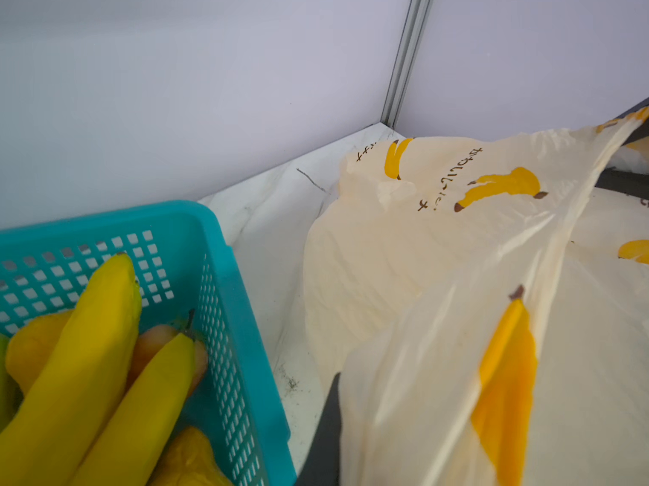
Advance the TCP 50 millimeters along its approach direction: would it remain short of the teal basket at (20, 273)?
a) No
b) Yes
b)
sideways offset the teal basket vs gripper
a) left by 247 millimeters
b) right by 247 millimeters
a)
